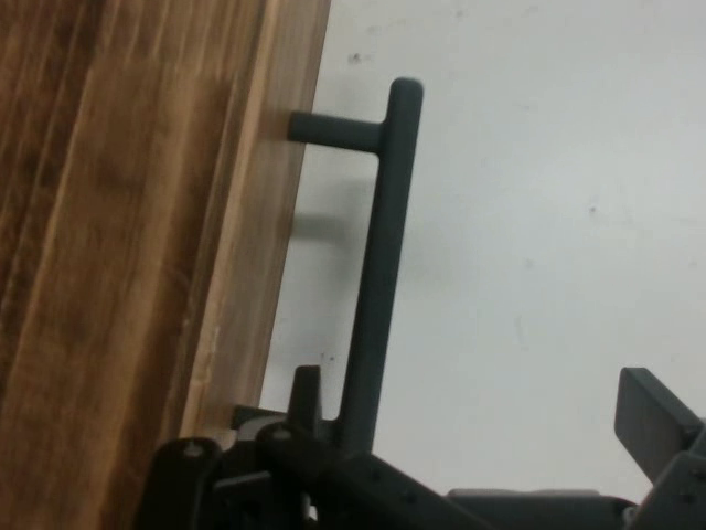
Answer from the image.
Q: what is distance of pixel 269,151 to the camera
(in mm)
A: 252 millimetres
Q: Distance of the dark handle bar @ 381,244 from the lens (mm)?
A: 274 millimetres
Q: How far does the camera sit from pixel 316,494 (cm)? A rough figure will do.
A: 11 centimetres
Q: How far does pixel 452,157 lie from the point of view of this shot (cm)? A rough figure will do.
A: 36 centimetres
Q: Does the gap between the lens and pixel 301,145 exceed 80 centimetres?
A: No
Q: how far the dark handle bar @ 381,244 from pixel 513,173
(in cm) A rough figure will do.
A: 11 centimetres
